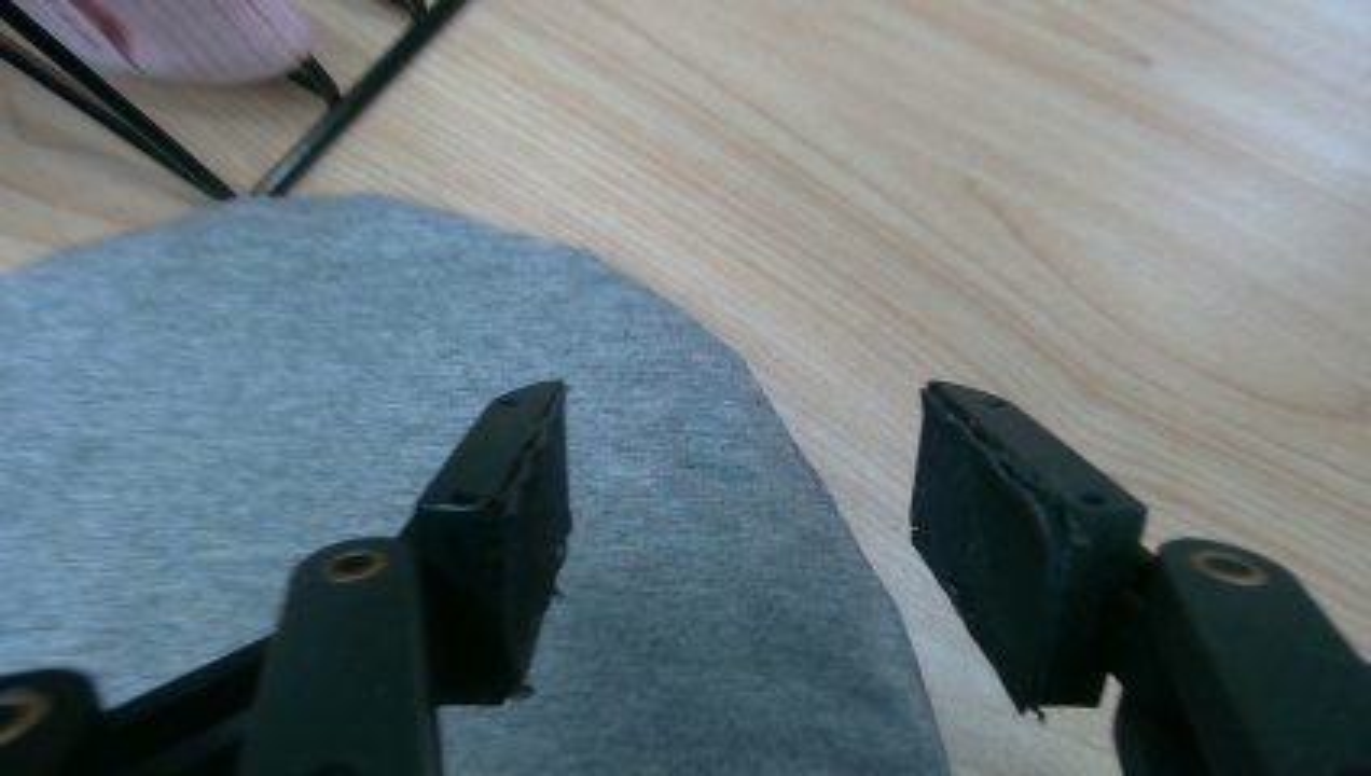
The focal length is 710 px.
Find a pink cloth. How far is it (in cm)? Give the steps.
Location: (211, 40)
Edge pixels: (59, 42), (308, 42)
Span in the image = 308 - 59 = 249 px
Physical span ≈ 5.2 cm
Distance = focal length × physical span / span in the image = 710 × 5.2 / 249 = 14.8 cm
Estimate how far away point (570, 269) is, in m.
0.145
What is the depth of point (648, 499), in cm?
13.0
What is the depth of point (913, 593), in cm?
13.7
